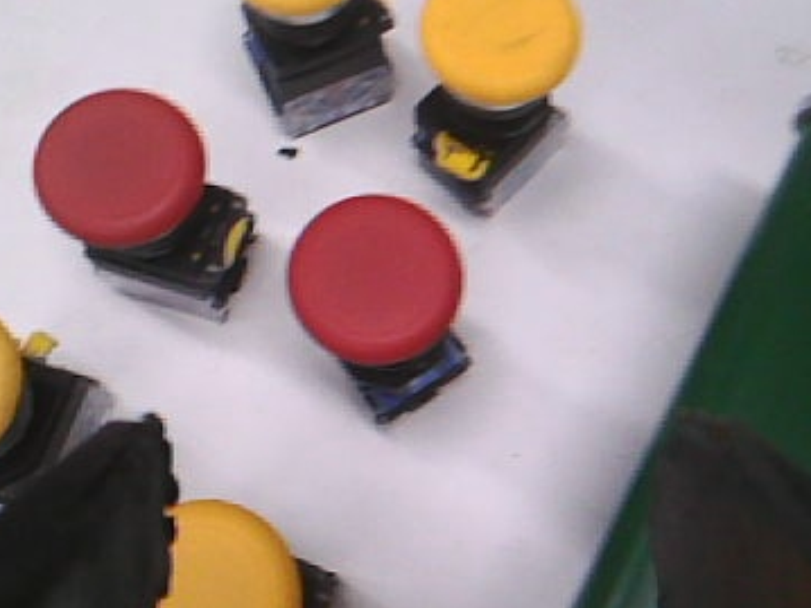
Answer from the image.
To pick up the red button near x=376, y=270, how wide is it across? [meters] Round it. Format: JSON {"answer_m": 0.04}
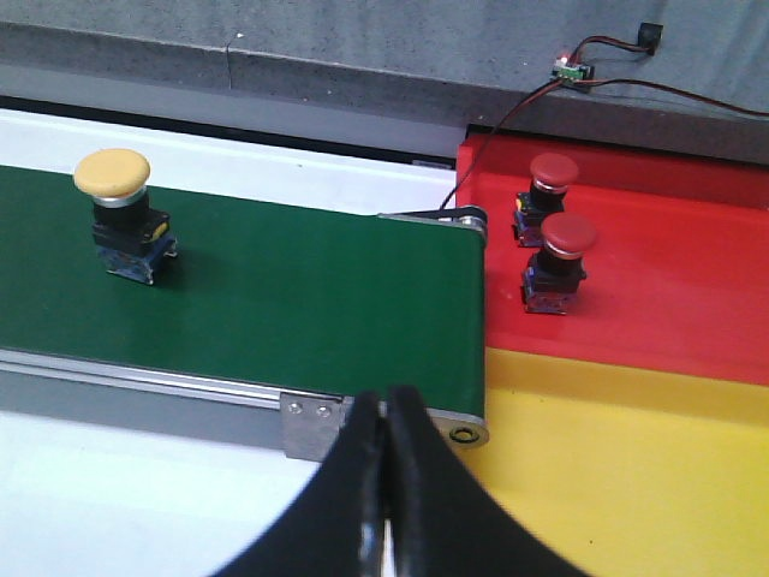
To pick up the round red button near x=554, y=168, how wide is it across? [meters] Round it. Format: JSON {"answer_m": 0.04}
